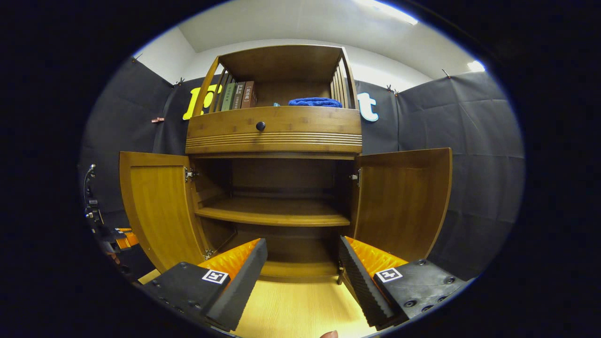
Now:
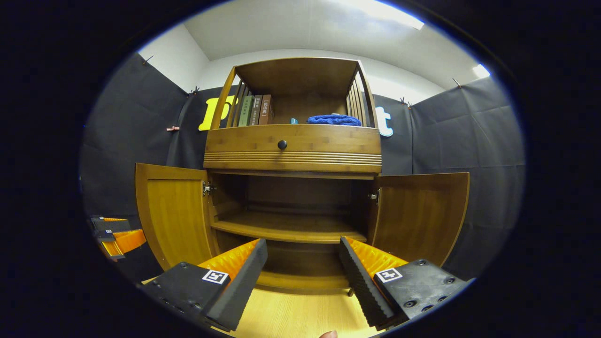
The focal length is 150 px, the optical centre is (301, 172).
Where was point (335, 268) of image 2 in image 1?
[321, 254]
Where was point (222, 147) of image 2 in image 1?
[203, 132]
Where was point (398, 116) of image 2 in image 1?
[384, 102]
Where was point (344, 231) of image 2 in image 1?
[327, 214]
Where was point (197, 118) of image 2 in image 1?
[182, 108]
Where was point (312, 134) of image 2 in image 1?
[291, 114]
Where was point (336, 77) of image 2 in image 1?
[320, 64]
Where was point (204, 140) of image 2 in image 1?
[186, 127]
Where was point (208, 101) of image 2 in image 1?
[192, 91]
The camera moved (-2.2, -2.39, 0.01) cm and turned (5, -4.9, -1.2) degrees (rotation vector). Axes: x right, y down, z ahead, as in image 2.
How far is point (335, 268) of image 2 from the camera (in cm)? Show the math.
Same point in image 1: (321, 254)
Lens distortion: too large to triangulate
Depth ≈ 58.2 cm
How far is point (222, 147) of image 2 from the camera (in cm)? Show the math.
Same point in image 1: (203, 132)
Lens distortion: too large to triangulate
Depth ≈ 40.5 cm
